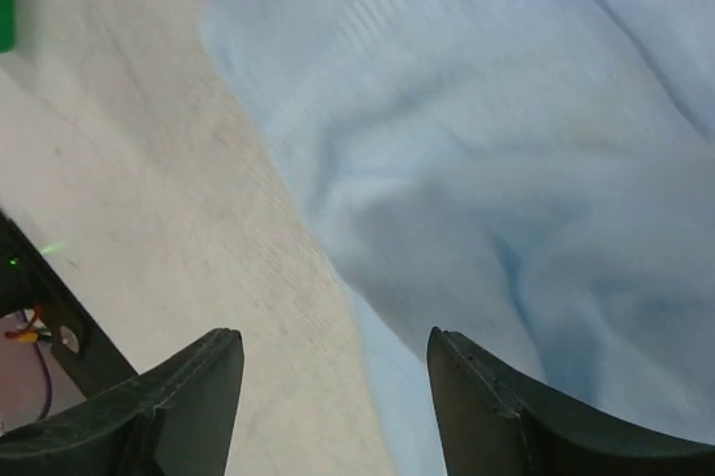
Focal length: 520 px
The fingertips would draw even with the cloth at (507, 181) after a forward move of 2.8 in.
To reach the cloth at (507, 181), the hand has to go right.
